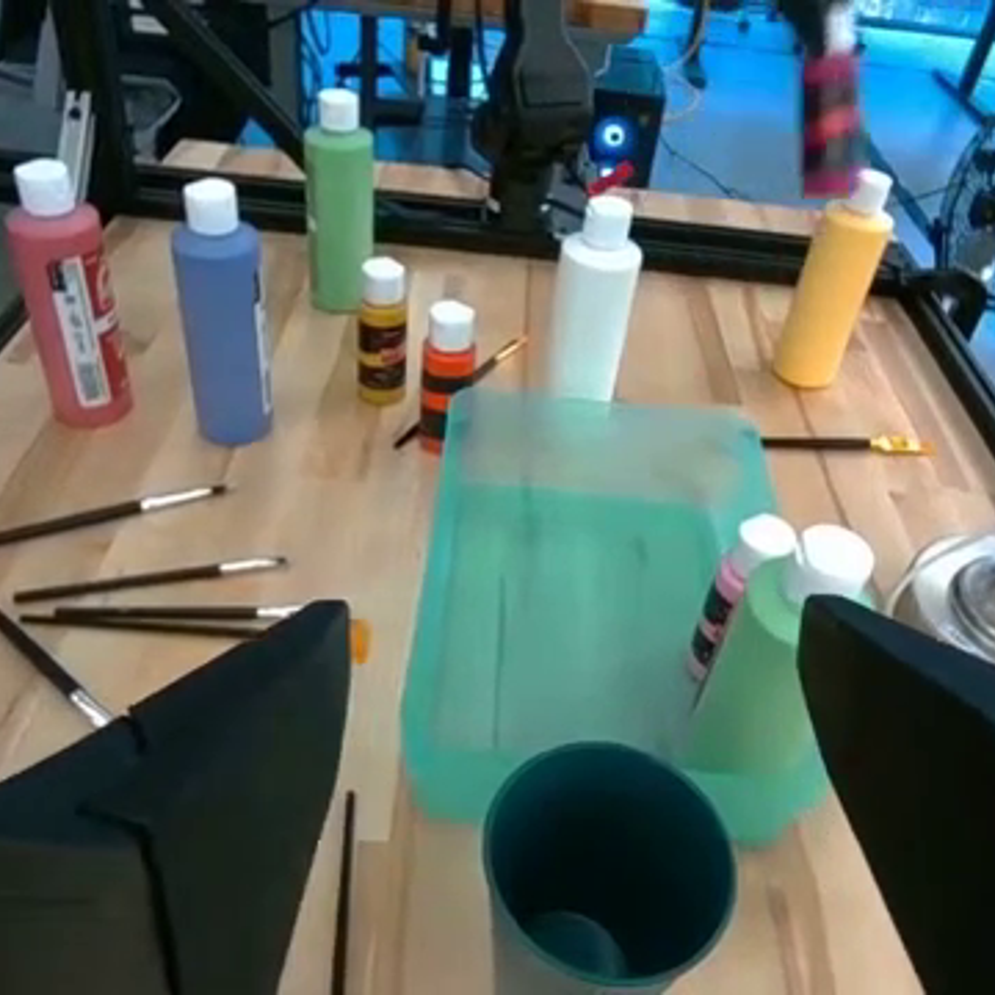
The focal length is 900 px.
Does moving the pink paint bottle at pixel column 766, row 534 a short way to the left in the image take it farther from the small paint bottle at pixel column 446, row 377?
no
When the pink paint bottle at pixel column 766, row 534 is dragged toward the photo's centre, which side of it leads, left or right?
left
If the purple bottle at pixel column 214, row 239 is towed to the left on screen, is it being pulled toward the small paint bottle at pixel column 446, row 377?
no
